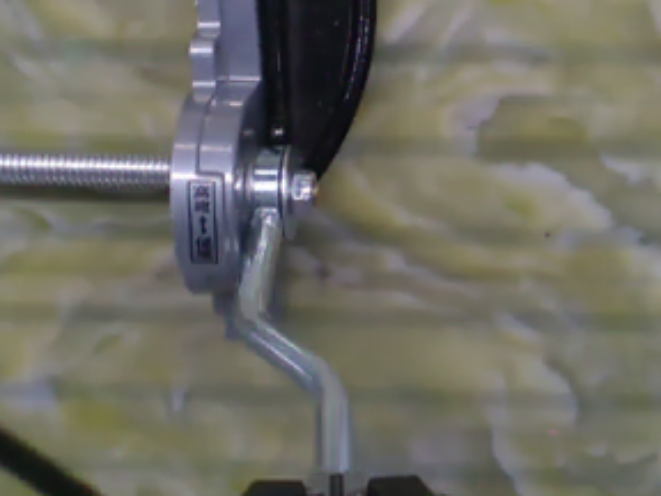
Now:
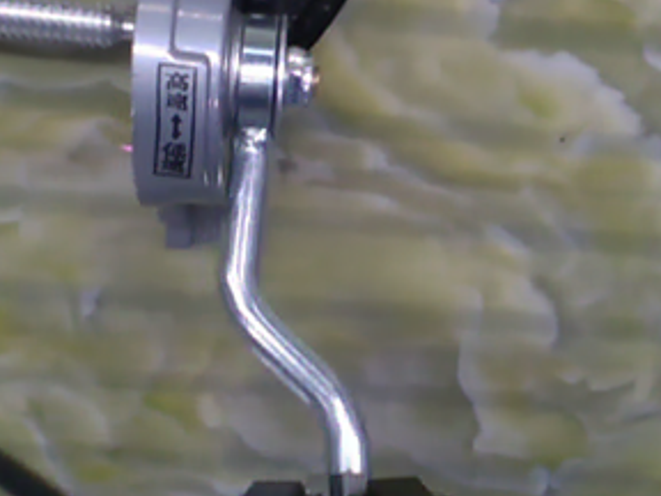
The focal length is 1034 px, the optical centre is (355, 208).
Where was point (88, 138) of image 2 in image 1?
[169, 261]
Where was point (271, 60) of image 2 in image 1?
[276, 178]
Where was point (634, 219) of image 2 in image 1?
[624, 301]
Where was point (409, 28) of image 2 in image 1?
[406, 155]
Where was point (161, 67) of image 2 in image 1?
[190, 183]
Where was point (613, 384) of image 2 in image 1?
[638, 456]
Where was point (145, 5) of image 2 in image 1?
[179, 144]
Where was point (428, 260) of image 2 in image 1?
[451, 348]
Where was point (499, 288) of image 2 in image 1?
[517, 369]
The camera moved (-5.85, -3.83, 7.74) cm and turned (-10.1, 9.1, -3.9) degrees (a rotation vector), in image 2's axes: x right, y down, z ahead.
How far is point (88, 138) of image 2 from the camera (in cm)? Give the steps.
Same point in image 1: (169, 261)
Lens distortion: small
Corrected for the turn = (169, 261) rotated by (10.1, -9.1, 3.9) degrees = (-7, 57)
Disparity in x = -7 − 88 = -95 px
Pixels from centre = -7 − 355 = -362 px
Depth = (focal length × move right − pixels from centre × move ahead) ÷ disparity = (1034 × (-5.85) − (-362) × 7.74) ÷ (-95) = (-6048.9 − (-2801.88)) ÷ (-95) = -3247.02 ÷ (-95) = 34.2 cm
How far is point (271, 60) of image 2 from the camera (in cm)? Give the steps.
Same point in image 1: (276, 178)
Lens distortion: small
Corrected for the turn = (276, 178) rotated by (10.1, -9.1, 3.9) degrees = (112, -22)
Disparity in x = 112 − 271 = -159 px
Pixels from centre = 112 − 355 = -243 px
Depth = (focal length × move right − pixels from centre × move ahead) ÷ disparity = (1034 × (-5.85) − (-243) × 7.74) ÷ (-159) = (-6048.9 − (-1880.82)) ÷ (-159) = -4168.08 ÷ (-159) = 26.2 cm
